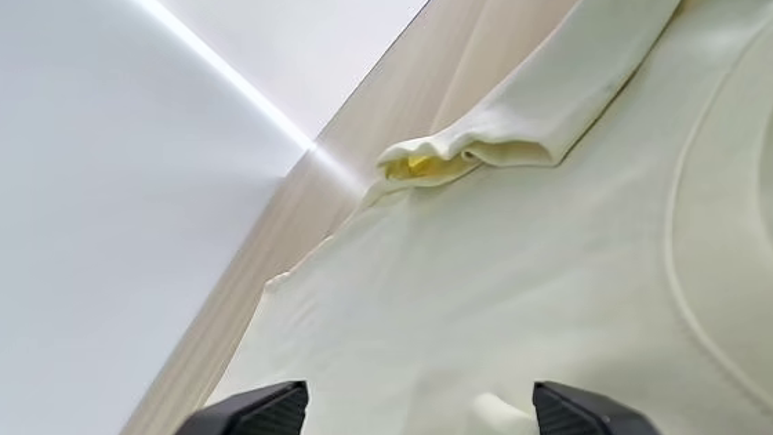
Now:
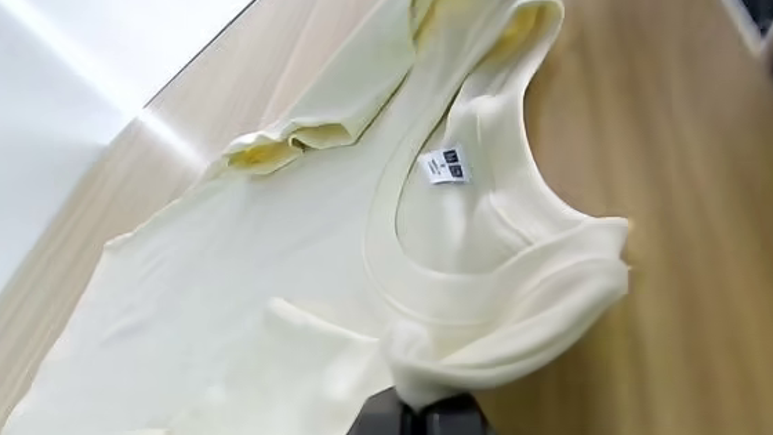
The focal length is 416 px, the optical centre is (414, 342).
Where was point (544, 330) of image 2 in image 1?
out of view
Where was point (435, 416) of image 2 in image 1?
on the gripper
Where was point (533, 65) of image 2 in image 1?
out of view
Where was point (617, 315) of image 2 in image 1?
out of view
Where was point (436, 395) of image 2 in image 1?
moved
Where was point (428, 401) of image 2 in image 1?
moved
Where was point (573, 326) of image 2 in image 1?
out of view
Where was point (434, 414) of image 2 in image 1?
on the gripper
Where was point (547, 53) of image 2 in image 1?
out of view
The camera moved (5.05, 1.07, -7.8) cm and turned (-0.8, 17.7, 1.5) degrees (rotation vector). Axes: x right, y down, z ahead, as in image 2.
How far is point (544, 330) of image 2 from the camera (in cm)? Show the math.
Same point in image 1: out of view, so can't triangulate
Estimated depth: about 8.8 cm
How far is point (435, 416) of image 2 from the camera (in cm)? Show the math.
Same point in image 1: it moves with the camera, so can't triangulate
Estimated depth: about 7.6 cm
